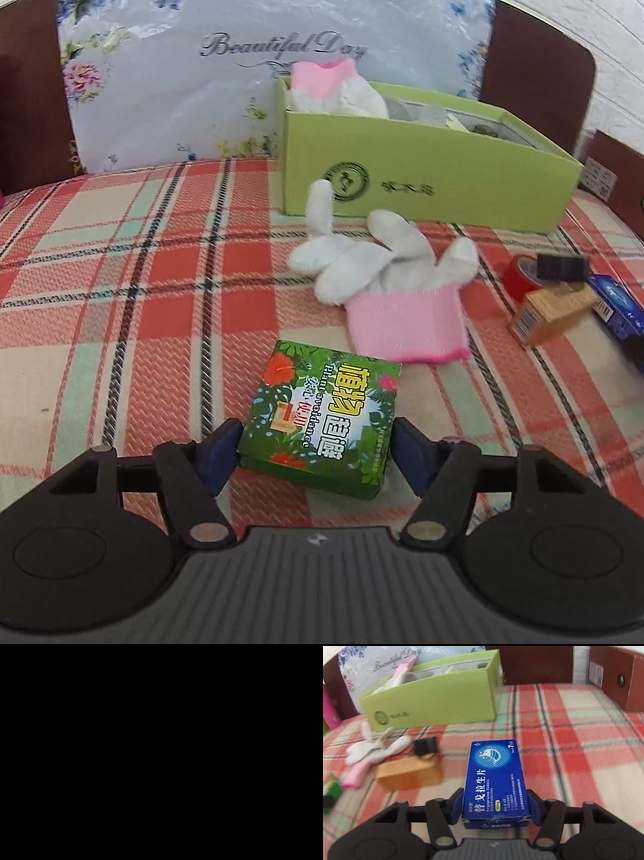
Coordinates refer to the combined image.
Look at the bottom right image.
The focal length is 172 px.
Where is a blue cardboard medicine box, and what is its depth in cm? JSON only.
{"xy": [496, 778], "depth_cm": 13.7}
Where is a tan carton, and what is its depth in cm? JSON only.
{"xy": [408, 774], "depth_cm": 17.6}
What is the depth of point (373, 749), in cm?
24.7
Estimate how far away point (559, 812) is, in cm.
7.9
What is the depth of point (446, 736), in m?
0.26
